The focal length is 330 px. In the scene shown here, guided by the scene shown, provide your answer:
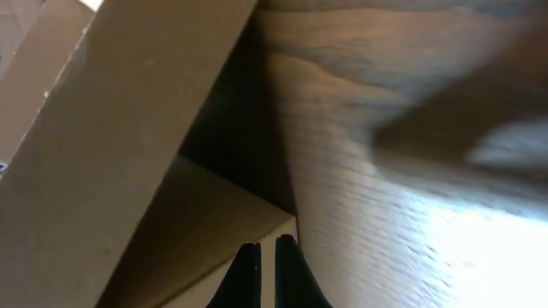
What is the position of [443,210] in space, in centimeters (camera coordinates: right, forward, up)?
(4.7, 9.2, -1.6)

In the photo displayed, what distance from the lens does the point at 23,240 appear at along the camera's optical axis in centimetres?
7.6

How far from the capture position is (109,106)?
8.3cm

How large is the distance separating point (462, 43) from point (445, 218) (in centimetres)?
4.8

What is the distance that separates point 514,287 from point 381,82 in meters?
0.063

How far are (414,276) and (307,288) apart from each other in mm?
61

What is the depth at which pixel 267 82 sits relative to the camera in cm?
12.8

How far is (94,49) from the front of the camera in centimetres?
7.7

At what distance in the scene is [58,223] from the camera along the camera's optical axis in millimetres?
81

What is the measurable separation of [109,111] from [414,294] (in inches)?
4.45

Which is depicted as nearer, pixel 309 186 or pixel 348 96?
pixel 348 96

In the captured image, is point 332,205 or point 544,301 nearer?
point 544,301

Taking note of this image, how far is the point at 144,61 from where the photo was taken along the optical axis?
0.086 m

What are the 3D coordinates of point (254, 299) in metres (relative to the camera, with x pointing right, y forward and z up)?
(-0.004, 0.069, -0.031)

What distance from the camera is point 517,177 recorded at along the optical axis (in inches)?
2.95

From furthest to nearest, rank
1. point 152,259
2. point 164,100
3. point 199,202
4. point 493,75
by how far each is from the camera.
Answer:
point 199,202
point 152,259
point 164,100
point 493,75

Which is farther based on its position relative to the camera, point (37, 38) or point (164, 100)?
point (37, 38)

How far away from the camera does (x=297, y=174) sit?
0.137 meters

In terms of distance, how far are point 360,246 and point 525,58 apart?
0.082 meters

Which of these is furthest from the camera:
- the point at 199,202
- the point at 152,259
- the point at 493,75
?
the point at 199,202

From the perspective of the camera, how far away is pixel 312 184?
0.432 ft

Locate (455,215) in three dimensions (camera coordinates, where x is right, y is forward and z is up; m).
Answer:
(0.050, 0.090, -0.017)

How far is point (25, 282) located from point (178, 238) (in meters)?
0.060
